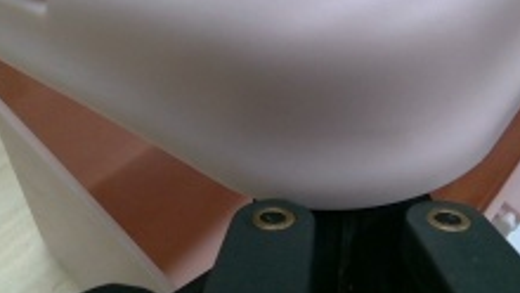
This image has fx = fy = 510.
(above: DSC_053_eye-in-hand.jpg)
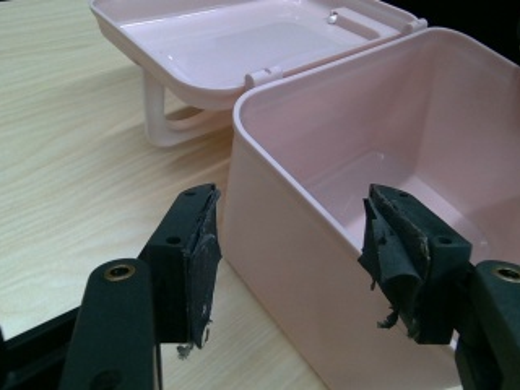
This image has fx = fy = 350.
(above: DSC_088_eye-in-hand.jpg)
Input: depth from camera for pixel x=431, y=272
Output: 7.4 cm
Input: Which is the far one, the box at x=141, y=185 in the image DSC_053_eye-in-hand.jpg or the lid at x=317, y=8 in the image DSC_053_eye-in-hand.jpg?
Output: The box
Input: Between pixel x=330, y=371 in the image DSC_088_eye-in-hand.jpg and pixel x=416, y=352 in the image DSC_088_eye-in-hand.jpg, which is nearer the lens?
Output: Pixel x=416, y=352 in the image DSC_088_eye-in-hand.jpg
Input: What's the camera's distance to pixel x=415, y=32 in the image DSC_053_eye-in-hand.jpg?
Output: 7.4 cm
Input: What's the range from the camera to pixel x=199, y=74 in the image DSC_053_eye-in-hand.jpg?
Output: 8.4 cm
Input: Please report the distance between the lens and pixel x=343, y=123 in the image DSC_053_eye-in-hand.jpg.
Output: 7.7 cm
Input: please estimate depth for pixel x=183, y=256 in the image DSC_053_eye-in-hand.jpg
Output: 26.3 cm
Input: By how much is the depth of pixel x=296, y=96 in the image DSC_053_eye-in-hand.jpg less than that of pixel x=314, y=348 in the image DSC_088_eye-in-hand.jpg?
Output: 12.8 cm
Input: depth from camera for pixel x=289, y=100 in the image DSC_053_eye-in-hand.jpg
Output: 7.7 cm
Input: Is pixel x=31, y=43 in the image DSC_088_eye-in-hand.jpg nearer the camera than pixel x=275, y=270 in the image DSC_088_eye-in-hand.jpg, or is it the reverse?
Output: Pixel x=275, y=270 in the image DSC_088_eye-in-hand.jpg
